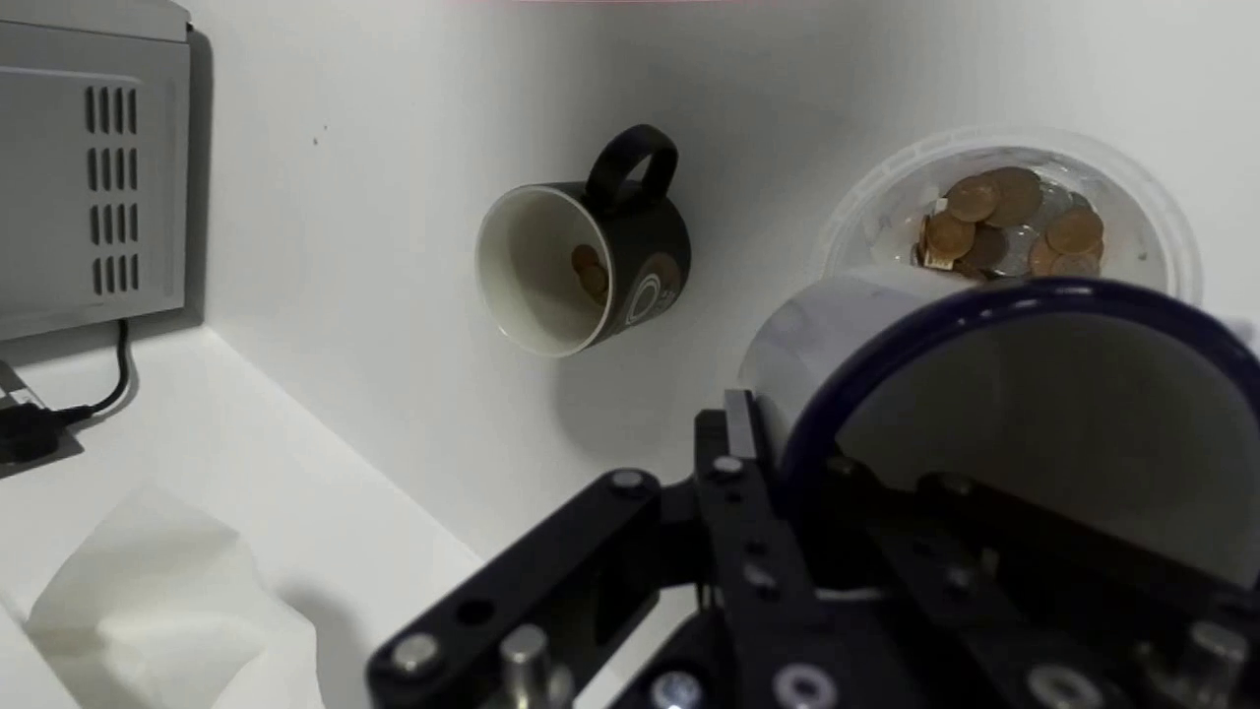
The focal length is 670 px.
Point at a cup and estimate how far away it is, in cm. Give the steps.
Position in the image: (557, 232)
Edge pixels: (486, 304), (674, 205)
Span in the image = sqrt((674 - 486)^2 + (304 - 205)^2) = 212 px
Physical span: about 11.9 cm
Distance = focal length * physical span / span in the image = 670 * 11.9 / 212 = 37.6 cm
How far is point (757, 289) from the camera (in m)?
0.381
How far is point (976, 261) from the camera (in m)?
0.304
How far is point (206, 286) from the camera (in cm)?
68.9
